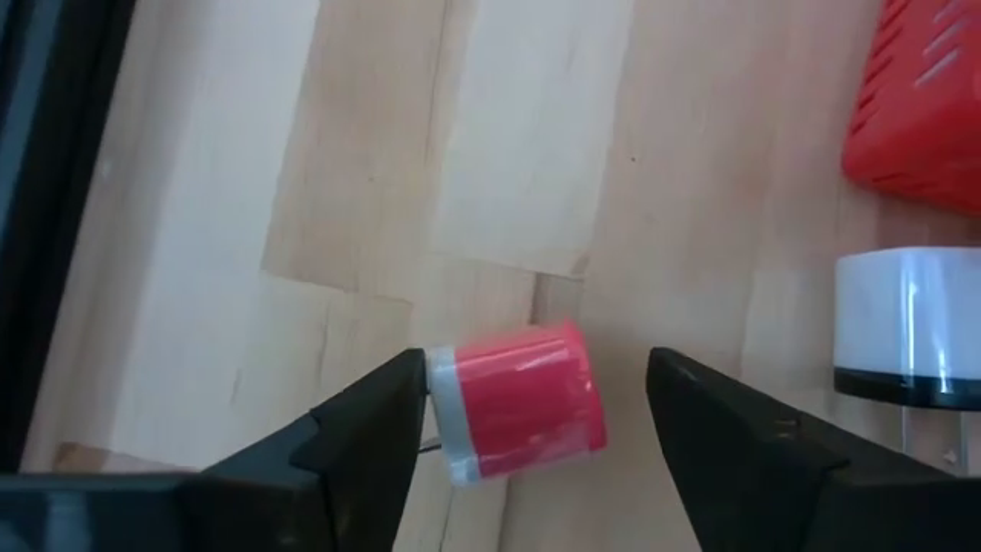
To move the view from the small pink block at (518, 400) over to the white block at (912, 325), should the frame pan left or right?
(1) right
(2) left
1

After turning this image a quarter turn clockwise, is the small pink block at (518, 400) below or above the white block at (912, 325)?
(1) below
(2) above
2

